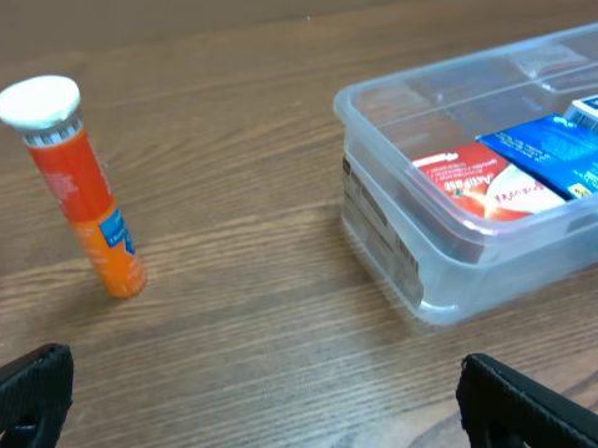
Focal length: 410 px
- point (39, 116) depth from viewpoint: 156 millimetres.
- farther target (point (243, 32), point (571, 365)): Point (243, 32).
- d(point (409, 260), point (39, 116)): 190 millimetres.
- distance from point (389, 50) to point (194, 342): 429 millimetres.
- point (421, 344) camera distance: 243 millimetres.
